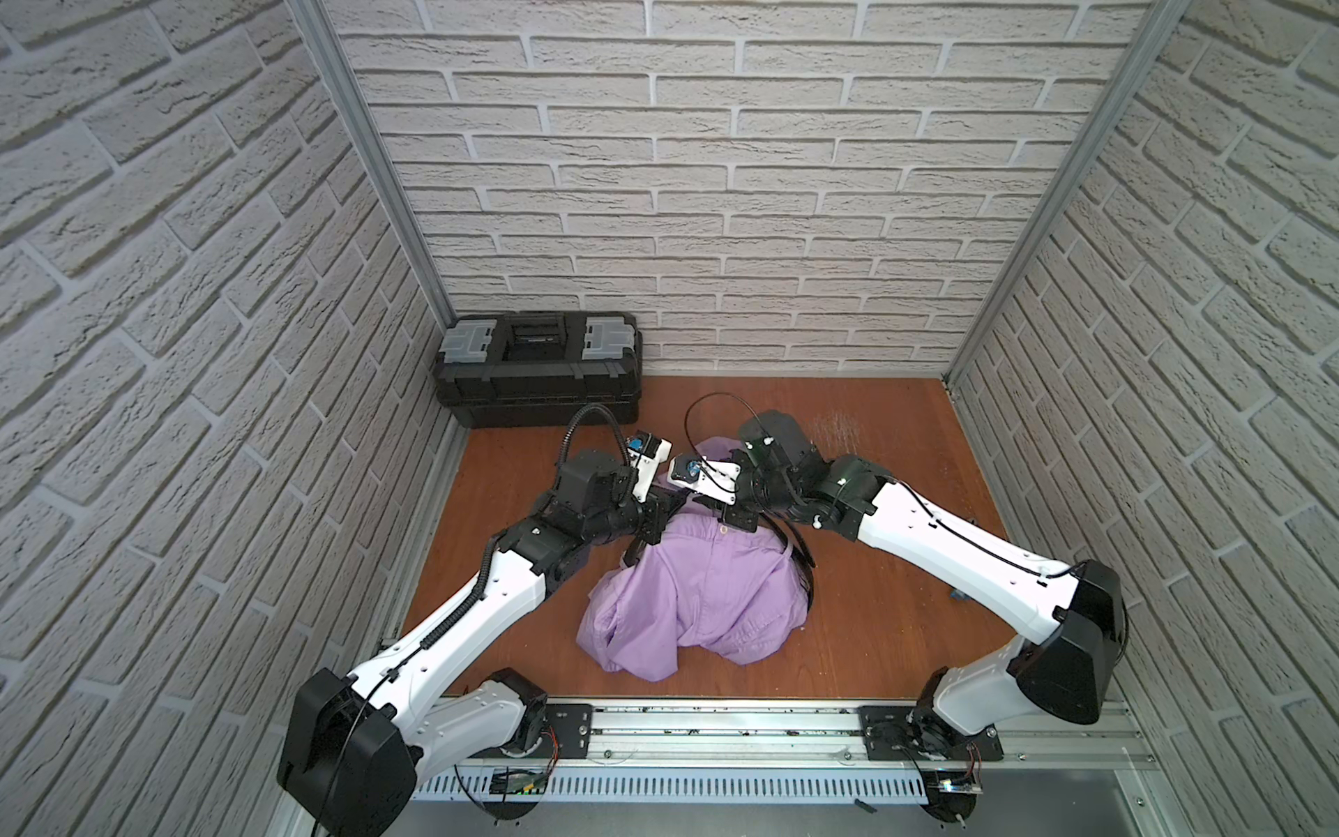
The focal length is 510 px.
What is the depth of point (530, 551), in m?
0.552
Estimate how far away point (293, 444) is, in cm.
70.0
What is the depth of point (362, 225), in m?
0.854
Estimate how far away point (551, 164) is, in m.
0.890
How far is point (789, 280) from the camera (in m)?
1.080
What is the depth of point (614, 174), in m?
0.902
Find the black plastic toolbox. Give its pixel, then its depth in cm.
(493, 370), 99.5 cm
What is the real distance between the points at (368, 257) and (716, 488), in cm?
73.6
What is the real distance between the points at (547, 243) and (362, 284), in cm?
33.7
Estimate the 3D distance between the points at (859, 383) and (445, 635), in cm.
103.9
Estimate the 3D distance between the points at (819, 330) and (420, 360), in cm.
87.3
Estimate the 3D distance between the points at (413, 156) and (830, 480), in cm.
88.7
